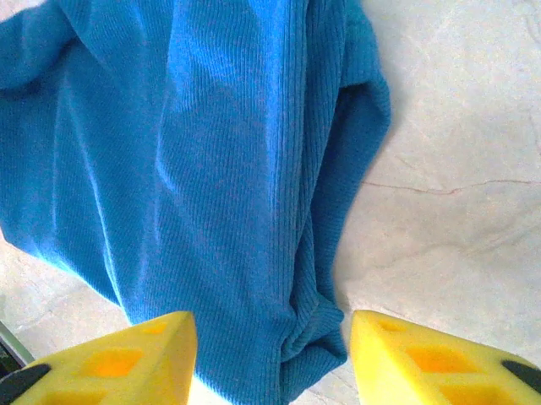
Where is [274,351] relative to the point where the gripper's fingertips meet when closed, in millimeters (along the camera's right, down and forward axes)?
(1, 21, 32)

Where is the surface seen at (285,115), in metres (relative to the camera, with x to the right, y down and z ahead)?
(0.006, -0.030, 0.111)

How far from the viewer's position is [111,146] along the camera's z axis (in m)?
0.18

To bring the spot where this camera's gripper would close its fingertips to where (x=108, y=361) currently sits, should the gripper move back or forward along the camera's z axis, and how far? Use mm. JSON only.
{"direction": "back", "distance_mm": 21}

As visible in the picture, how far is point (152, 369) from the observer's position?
0.205ft

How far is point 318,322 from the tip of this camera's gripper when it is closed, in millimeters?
45

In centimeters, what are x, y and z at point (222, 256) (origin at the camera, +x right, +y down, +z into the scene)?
(-1.8, 2.1, 13.3)

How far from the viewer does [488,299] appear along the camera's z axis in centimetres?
11.1

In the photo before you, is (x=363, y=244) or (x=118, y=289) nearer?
(x=363, y=244)

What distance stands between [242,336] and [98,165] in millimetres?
120

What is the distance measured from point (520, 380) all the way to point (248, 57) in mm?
118

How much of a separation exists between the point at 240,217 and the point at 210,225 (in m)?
0.01

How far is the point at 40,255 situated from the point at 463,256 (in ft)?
0.76

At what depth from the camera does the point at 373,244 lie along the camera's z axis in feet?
0.42

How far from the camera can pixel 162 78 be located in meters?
0.16

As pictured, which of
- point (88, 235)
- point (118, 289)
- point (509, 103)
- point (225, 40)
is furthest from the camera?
point (88, 235)

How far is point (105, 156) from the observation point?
0.593ft

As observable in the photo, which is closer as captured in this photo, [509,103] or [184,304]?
[509,103]

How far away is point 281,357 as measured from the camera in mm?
127

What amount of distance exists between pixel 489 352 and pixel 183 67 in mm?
135

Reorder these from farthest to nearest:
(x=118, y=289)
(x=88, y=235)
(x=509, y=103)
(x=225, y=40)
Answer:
(x=88, y=235) → (x=118, y=289) → (x=225, y=40) → (x=509, y=103)

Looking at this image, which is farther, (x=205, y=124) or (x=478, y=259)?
(x=205, y=124)

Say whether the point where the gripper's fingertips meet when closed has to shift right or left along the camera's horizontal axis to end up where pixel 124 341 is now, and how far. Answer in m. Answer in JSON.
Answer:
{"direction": "left", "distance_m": 0.033}

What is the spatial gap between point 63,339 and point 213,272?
22.8cm

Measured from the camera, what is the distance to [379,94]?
11.6cm

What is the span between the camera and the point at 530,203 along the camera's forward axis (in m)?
0.10

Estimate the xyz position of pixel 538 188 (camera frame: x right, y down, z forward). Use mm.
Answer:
(82, -5, 99)
